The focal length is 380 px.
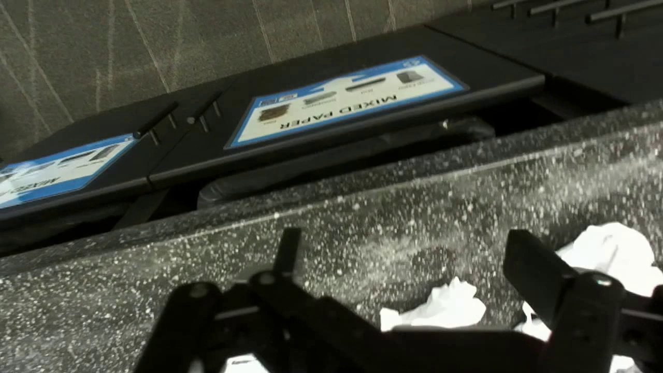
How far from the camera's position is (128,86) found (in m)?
1.06

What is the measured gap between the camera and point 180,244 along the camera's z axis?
0.27 metres

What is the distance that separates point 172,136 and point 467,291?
47.1 centimetres

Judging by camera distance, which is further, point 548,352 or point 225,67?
point 225,67

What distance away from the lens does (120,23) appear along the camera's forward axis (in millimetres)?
975

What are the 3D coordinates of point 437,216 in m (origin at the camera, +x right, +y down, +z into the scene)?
(0.073, 0.019, 0.265)

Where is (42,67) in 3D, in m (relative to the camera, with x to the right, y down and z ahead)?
(-0.787, -0.329, 1.031)

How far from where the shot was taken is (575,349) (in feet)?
0.26

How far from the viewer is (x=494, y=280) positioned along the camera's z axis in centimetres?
29.6

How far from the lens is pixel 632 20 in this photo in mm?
476

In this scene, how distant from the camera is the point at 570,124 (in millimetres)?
266

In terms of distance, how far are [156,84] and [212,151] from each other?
725mm

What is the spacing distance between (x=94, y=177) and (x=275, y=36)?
0.65m

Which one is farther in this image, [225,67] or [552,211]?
[225,67]

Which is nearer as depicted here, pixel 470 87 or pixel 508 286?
pixel 508 286

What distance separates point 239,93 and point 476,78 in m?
0.47

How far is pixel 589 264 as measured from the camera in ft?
0.88

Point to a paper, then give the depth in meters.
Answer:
(443, 309), 0.302 meters
